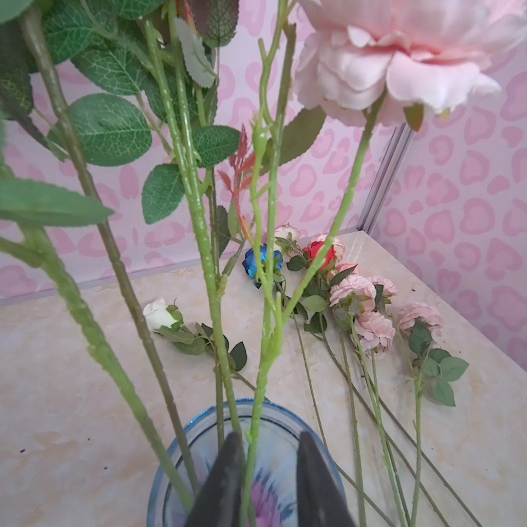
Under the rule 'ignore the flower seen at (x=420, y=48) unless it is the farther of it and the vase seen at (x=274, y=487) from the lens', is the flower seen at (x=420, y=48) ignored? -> Yes.
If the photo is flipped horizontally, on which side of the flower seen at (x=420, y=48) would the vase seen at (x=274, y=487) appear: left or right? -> Right.
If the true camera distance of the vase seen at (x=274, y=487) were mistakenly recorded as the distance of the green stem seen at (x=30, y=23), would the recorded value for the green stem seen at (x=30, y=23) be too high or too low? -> Too high.
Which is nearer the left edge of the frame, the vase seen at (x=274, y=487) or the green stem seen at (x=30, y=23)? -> The green stem.
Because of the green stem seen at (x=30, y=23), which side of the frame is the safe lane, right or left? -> Right.
